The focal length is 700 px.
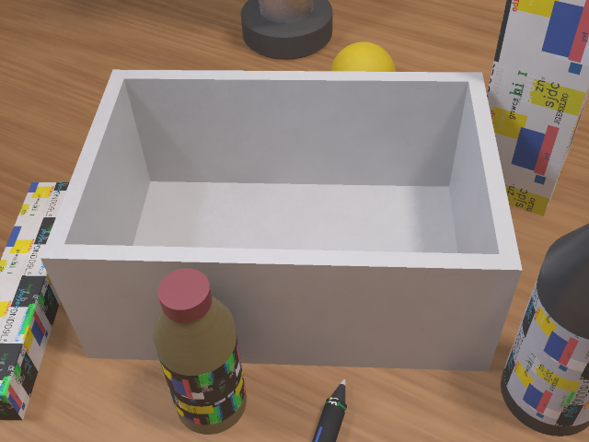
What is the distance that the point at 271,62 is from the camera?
0.784m

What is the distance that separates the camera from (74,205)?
1.562 feet

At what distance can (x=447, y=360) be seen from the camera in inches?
20.01

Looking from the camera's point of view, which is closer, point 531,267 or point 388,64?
point 531,267

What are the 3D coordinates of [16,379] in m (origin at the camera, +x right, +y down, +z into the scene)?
(-0.194, 0.110, 0.490)

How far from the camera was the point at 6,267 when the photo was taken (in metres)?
0.548

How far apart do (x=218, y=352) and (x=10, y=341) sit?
175 mm

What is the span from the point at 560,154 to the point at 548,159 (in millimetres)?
12

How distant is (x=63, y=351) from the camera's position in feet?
1.770

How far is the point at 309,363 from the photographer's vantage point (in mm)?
522

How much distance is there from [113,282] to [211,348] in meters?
0.087

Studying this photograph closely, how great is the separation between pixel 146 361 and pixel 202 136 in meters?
0.199

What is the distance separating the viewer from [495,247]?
1.467 ft

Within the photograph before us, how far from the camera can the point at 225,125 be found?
1.974 ft

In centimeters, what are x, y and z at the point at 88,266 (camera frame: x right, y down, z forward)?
(-13.1, 2.9, 44.9)

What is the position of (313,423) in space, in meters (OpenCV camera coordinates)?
(0.013, 0.142, 0.493)

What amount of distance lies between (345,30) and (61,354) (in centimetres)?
49.2

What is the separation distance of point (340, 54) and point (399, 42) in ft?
0.460

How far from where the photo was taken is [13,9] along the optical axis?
0.876 meters

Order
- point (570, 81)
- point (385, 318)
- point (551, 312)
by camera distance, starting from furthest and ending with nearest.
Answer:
point (570, 81) > point (385, 318) > point (551, 312)

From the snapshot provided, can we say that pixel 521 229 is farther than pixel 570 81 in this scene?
Yes

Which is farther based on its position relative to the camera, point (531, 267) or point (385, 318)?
point (531, 267)

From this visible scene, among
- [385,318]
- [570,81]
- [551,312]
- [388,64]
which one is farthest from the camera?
[388,64]
